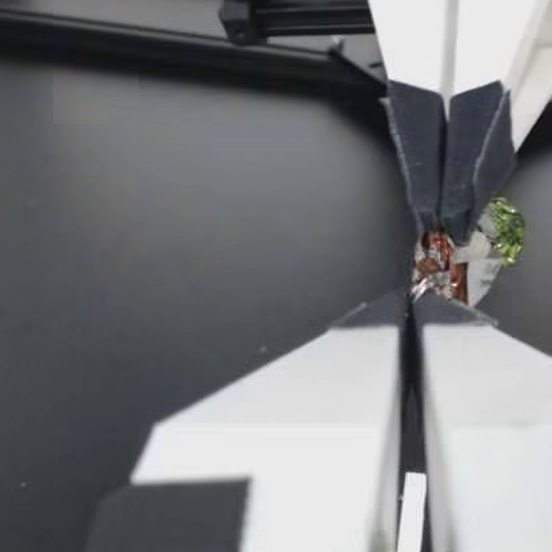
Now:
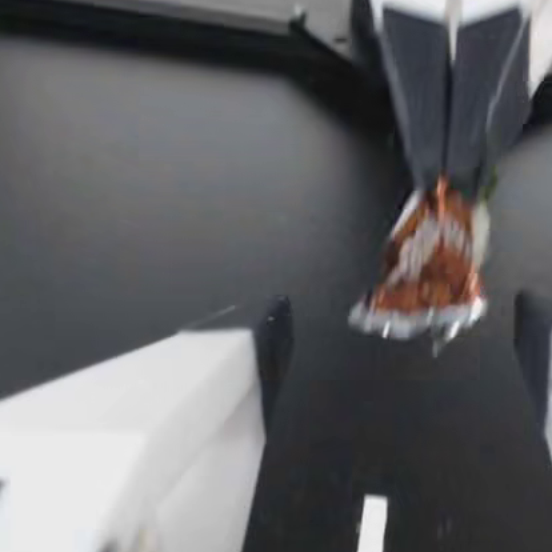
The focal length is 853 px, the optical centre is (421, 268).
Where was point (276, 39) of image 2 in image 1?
[316, 66]
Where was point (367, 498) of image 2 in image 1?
[407, 475]
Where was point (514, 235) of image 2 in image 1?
[539, 240]
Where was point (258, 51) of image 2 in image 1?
[299, 78]
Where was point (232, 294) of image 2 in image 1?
[280, 295]
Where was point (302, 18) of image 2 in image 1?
[339, 46]
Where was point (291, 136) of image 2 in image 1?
[331, 154]
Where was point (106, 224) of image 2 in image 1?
[164, 235]
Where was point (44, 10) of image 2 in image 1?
[104, 45]
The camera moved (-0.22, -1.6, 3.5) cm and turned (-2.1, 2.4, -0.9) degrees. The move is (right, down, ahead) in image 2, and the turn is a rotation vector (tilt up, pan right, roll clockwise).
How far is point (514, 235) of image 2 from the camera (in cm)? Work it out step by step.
Same point in image 1: (539, 240)
Lens distortion: small
With the camera's turn undone = (539, 240) rotated by (2.1, -2.4, 0.9) degrees = (504, 210)
Disparity in y = 210 − 235 = -25 px
Pixels from centre = 210 − 268 = -58 px
Depth = (focal length × move down − pixels from centre × move ahead) ÷ disparity = (853 × (-1.6) − (-58) × 3.5) ÷ (-25) = (-1364.8 − (-203)) ÷ (-25) = -1161.8 ÷ (-25) = 46.5 cm
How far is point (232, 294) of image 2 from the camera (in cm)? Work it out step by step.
Same point in image 1: (280, 295)
Lens distortion: small
With the camera's turn undone = (280, 295) rotated by (2.1, -2.4, 0.9) degrees = (243, 261)
Disparity in y = 261 − 294 = -33 px
Pixels from centre = 261 − 268 = -7 px
Depth = (focal length × move down − pixels from centre × move ahead) ÷ disparity = (853 × (-1.6) − (-7) × 3.5) ÷ (-33) = (-1364.8 − (-24.5)) ÷ (-33) = -1340.3 ÷ (-33) = 40.6 cm
